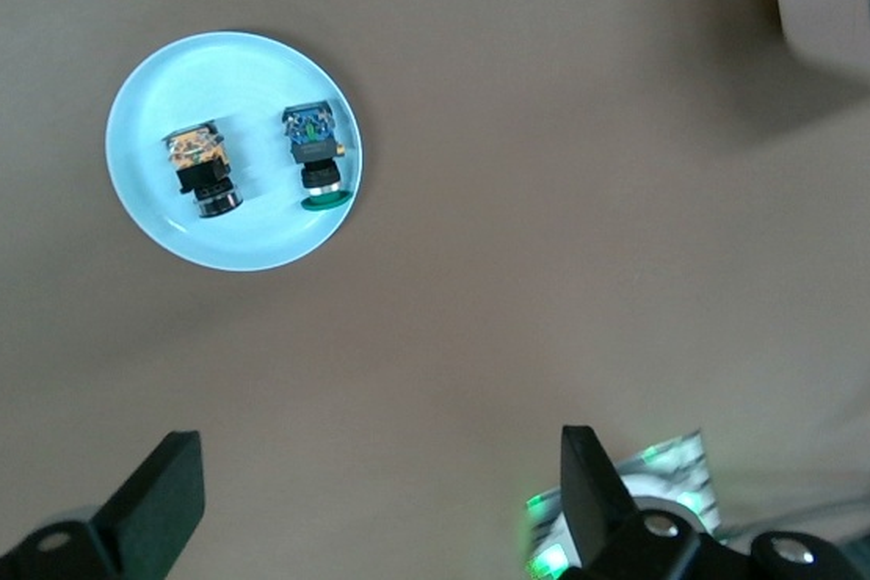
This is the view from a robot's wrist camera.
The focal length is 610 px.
(1) lateral/vertical alignment correction for the light blue plate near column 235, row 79
(in cm)
Solution: 12.9cm left, then 13.4cm up.
(2) Forward gap along the approach axis between gripper tips and the light blue plate in cm?
Solution: Roughly 29.5cm.
